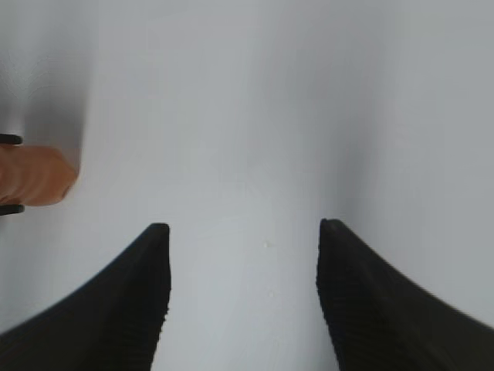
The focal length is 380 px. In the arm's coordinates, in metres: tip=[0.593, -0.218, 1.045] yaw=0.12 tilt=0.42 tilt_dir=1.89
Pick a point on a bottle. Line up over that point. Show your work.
Bottle: at (35, 176)
Going straight down, the gripper lands at: (262, 190)
Offset right in the picture: about -0.210 m
Offset up in the picture: about 0.016 m
Picture right, in the arm's axes = (cos(yaw), sin(yaw)) = (cos(0.12), sin(0.12)) = (0.993, 0.120)
Picture up, in the arm's axes = (-sin(yaw), cos(yaw)) = (-0.120, 0.993)
Move = offset right * picture right + offset up * picture up = -0.210 * (0.993, 0.120) + 0.016 * (-0.120, 0.993) = (-0.210, -0.009) m
Goal = tip + move = (0.593, -0.218) + (-0.210, -0.009) = (0.383, -0.227) m
Distance to move = sqrt((-0.210)^2 + (-0.009)^2) = 0.210 m
Lined up before the move (within 0.02 m)? 0.210 >= 0.02, so no
